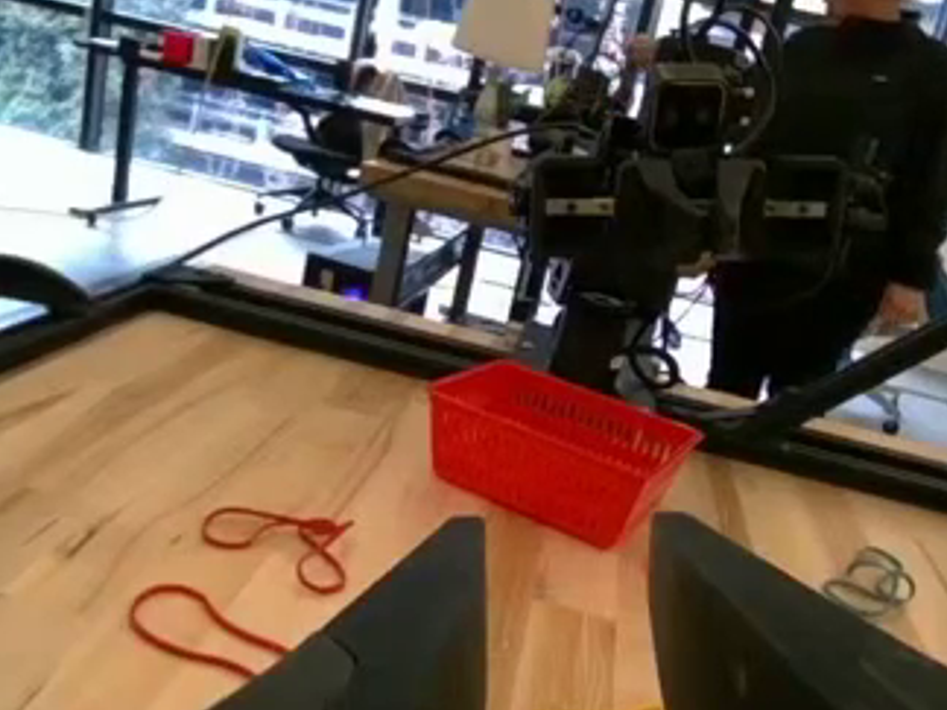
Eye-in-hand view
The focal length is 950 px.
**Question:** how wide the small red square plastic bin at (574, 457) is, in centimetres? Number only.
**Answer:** 14.8

